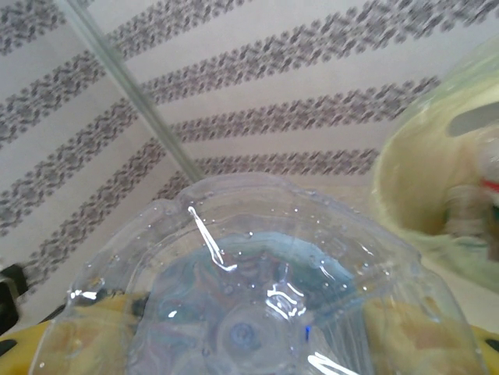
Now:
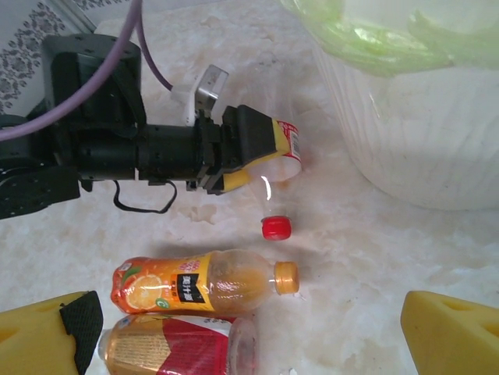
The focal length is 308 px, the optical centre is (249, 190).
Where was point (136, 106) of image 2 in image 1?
moved
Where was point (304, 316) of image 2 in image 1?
out of view
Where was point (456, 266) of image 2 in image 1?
out of view
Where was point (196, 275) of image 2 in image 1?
out of view
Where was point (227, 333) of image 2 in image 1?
out of view
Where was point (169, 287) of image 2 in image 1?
out of view
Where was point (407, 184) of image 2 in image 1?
out of view
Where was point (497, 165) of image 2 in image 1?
out of view
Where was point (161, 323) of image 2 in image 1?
out of view
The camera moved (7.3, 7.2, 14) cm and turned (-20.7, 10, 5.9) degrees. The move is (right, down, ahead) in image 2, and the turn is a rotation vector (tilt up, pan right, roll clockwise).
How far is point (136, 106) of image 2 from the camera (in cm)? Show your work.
Same point in image 1: it moved, so can't triangulate
Depth: about 24.0 cm
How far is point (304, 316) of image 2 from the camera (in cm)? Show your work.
Same point in image 1: out of view, so can't triangulate
Depth: about 30.6 cm
